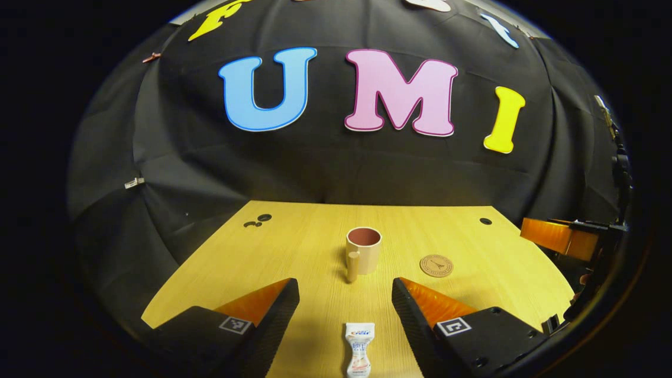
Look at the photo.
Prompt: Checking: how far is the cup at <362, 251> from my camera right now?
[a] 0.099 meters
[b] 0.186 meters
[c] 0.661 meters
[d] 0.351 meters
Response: [d] 0.351 meters

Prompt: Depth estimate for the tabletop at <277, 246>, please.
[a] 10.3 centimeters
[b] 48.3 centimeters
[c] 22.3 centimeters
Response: [b] 48.3 centimeters

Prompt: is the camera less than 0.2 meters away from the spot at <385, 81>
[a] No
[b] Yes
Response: [a] No

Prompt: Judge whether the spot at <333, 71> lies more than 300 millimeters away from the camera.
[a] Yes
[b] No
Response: [a] Yes

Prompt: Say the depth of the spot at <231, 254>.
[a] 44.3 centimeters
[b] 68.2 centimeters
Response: [a] 44.3 centimeters

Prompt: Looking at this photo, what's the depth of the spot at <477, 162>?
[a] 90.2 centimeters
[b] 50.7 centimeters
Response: [b] 50.7 centimeters

